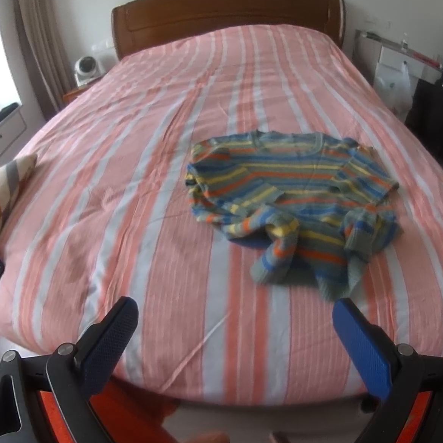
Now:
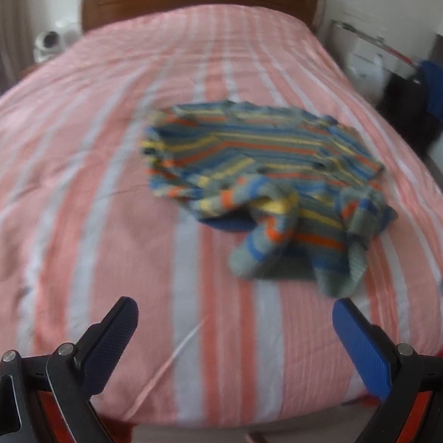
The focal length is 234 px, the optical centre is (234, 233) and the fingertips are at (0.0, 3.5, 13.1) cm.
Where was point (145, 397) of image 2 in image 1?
[180, 371]
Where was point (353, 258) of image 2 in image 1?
[351, 270]
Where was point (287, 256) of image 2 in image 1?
[294, 268]
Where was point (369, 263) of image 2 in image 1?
[370, 274]
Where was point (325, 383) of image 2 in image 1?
[324, 373]
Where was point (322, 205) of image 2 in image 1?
[329, 226]
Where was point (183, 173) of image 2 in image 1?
[218, 202]
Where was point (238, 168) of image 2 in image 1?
[263, 196]
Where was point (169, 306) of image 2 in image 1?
[204, 302]
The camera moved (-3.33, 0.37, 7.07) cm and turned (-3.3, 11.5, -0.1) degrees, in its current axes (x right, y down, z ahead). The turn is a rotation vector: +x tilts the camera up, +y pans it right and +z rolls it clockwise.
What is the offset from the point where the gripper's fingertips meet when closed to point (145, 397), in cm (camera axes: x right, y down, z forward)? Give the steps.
In image 1: (180, 371)
Lens distortion: too large to triangulate
Estimated depth ~ 16.4 cm
Right of the camera ~ -8.1 cm
Down from the camera ~ 15.0 cm
From the fingertips = (right, down, depth) - fingertips = (-8.1, 15.0, 16.4) - (0.0, 3.5, 13.1) = (-8.1, 11.5, 3.3) cm
Between the fingers? no
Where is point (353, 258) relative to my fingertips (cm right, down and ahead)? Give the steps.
In image 1: (351, 270)
Lens distortion: large, but it has little effect on this depth
With the camera's turn undone = (351, 270) rotated by (3.3, -11.5, 0.1) degrees = (296, 254)
Shift in x = 296 - 353 = -57 px
Pixels from centre = 296 - 234 = 62 px
Depth = (focal length * move right - pixels from centre * move ahead) / shift = (234 * (-3.33) - 62 * 7.07) / (-57) = (-779.22 - 438.34) / (-57) = -1217.56 / (-57) = 21.4 cm
Right of the camera ~ 12.1 cm
Down from the camera ~ 2.6 cm
From the fingertips = (right, down, depth) - fingertips = (12.1, 2.6, 21.4) - (0.0, 3.5, 13.1) = (12.1, -0.9, 8.3) cm
Between the fingers? no
